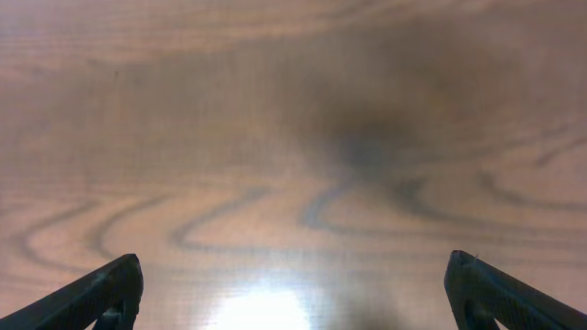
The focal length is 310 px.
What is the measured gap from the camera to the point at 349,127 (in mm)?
322

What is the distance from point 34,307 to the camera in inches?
2.46

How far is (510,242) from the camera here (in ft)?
0.901

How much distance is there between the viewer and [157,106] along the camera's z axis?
14.31 inches

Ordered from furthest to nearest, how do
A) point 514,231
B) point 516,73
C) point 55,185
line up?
point 55,185 → point 516,73 → point 514,231

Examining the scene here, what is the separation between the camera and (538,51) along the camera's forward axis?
31.2cm

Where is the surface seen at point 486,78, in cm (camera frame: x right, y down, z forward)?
(19.7, -8.8, 31.3)

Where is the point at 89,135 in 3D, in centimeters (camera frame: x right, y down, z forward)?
(-24.6, -3.6, 36.8)

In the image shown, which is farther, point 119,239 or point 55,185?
point 55,185

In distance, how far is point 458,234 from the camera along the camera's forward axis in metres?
0.282

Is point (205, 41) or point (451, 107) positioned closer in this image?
point (451, 107)

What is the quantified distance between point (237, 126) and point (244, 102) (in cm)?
2.9

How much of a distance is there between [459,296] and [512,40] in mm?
336

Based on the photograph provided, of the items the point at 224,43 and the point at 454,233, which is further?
the point at 224,43

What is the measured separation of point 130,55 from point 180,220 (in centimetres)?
22.5

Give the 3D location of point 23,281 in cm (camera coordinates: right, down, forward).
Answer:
(-29.7, 12.7, 33.4)

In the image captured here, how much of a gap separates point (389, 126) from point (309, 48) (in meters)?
0.127

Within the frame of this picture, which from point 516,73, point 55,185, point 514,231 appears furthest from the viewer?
point 55,185

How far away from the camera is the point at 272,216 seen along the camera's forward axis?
311 mm

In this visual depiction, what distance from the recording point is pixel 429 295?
0.274 m

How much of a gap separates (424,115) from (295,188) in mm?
151

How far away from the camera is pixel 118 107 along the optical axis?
1.218ft

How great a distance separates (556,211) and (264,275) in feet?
0.891
